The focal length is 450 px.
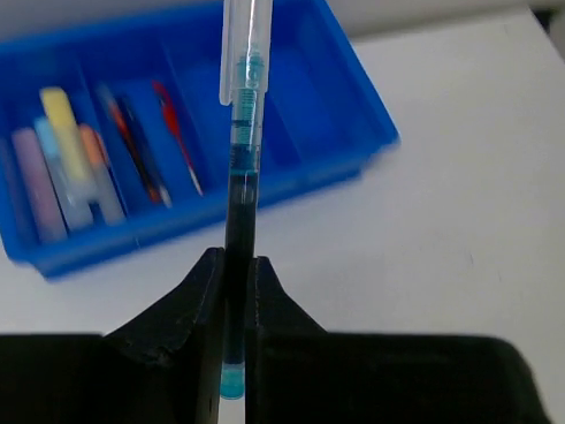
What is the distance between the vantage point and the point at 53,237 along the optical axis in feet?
1.27

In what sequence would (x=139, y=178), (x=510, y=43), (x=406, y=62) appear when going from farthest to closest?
1. (x=510, y=43)
2. (x=406, y=62)
3. (x=139, y=178)

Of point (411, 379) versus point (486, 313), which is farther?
point (486, 313)

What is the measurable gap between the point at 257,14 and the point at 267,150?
0.36m

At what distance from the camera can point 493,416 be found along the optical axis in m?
0.03

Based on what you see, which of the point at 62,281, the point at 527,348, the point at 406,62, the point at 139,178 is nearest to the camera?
the point at 62,281

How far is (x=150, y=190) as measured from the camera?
432mm

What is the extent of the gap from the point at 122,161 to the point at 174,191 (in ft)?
0.20

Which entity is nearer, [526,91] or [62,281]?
[62,281]

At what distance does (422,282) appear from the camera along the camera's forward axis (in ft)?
1.56

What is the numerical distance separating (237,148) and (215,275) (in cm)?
3.5

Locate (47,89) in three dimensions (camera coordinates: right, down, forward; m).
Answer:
(-0.230, -0.120, 0.427)

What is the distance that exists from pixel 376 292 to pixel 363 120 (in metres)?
0.17

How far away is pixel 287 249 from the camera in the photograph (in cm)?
45.3

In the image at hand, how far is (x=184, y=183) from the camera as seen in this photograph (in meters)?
0.45

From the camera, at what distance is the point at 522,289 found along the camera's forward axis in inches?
19.64

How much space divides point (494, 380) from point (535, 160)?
2.022 feet

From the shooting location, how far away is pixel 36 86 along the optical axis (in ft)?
1.37

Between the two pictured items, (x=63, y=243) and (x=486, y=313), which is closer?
(x=63, y=243)

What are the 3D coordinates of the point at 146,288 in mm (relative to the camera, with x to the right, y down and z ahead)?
(-125, 70, 408)

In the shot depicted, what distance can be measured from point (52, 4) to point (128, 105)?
0.379 ft

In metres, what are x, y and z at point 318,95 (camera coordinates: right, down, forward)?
(0.040, -0.134, 0.521)

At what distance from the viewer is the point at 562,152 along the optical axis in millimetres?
585
